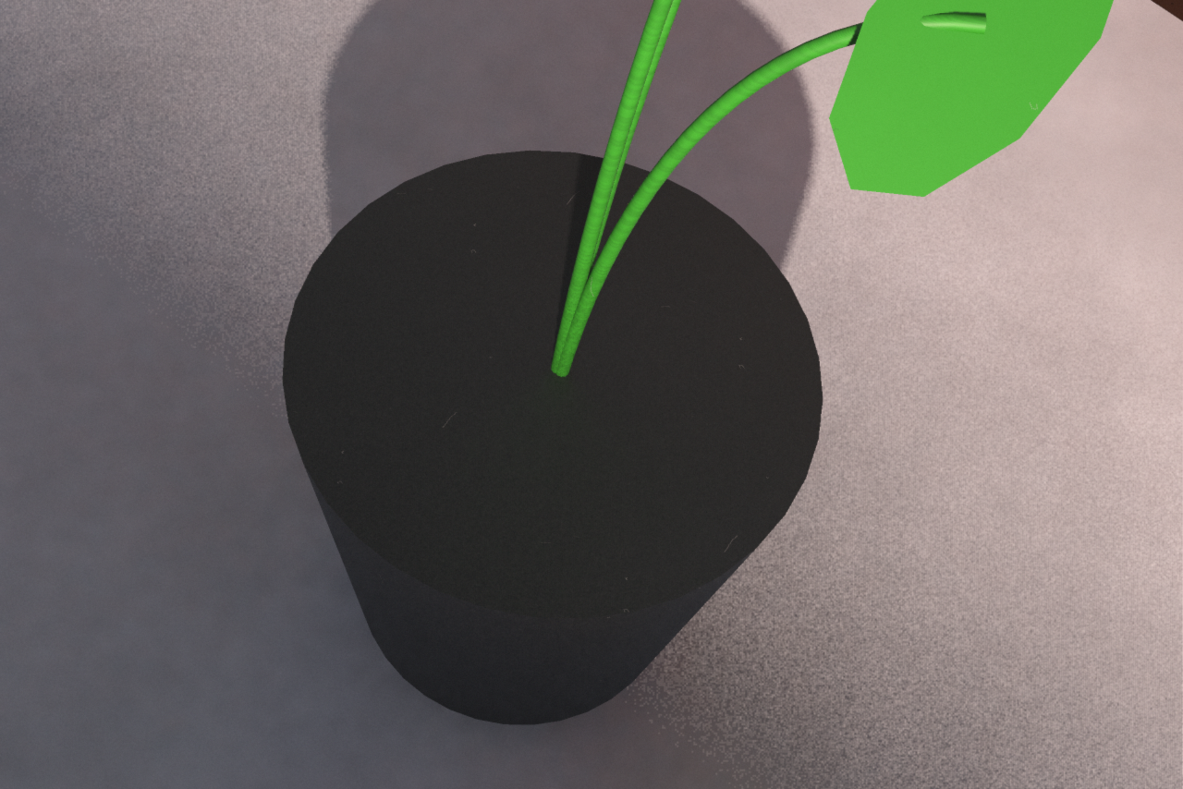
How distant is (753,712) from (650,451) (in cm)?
14.0

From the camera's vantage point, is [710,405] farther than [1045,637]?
No

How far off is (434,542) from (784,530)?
7.45 inches

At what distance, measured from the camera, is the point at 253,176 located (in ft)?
2.401

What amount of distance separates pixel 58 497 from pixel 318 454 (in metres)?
0.162

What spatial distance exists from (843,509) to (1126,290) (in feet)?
0.471

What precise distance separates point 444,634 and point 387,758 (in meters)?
0.090

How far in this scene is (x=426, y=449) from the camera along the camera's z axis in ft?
1.768

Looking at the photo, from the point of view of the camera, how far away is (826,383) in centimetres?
71.5

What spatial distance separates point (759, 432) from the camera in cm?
55.2

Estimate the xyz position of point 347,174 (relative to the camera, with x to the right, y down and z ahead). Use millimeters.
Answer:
(-86, -78, 737)

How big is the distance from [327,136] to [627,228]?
0.904 feet

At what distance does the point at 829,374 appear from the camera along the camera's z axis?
717 millimetres

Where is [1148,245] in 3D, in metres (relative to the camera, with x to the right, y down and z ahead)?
(0.202, -0.054, 0.759)

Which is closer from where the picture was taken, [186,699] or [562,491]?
[562,491]

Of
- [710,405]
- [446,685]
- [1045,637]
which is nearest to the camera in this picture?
[710,405]

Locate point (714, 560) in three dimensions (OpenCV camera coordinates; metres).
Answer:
(0.031, 0.042, 0.532)

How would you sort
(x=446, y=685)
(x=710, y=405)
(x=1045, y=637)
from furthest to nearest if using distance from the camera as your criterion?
(x=1045, y=637)
(x=446, y=685)
(x=710, y=405)

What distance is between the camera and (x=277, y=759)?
0.627 m

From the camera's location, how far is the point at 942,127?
1.391 ft

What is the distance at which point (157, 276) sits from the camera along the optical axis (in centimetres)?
70.7

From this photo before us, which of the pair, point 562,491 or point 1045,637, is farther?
point 1045,637

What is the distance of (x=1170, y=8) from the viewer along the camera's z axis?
3.302 feet
